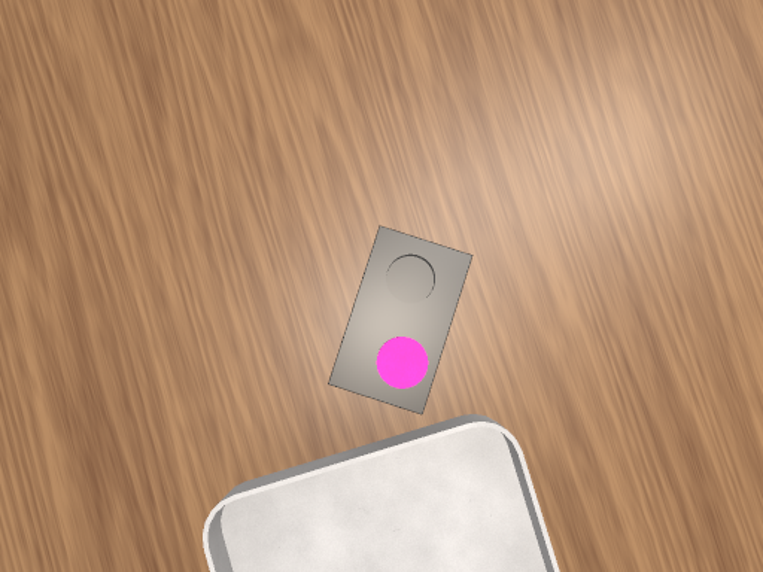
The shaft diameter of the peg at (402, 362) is 2.4 centimetres.
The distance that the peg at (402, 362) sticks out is 1.2 centimetres.
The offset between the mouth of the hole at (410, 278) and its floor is 0.9 centimetres.
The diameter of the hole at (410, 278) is 2.4 centimetres.
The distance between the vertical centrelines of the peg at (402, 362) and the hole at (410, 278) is 4.0 centimetres.
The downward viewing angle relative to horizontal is 86 deg.
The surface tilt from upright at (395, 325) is 90 deg.
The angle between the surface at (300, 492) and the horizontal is 0 deg.
